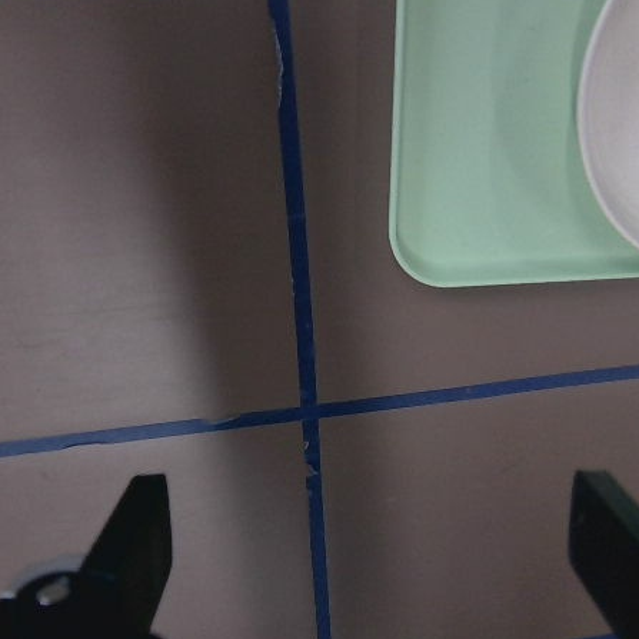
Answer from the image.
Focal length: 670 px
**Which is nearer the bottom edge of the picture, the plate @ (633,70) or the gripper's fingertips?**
the gripper's fingertips

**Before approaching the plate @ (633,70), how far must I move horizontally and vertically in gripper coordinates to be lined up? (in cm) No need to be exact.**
right 15 centimetres and up 13 centimetres

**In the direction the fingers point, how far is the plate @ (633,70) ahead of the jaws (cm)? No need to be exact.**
23 centimetres

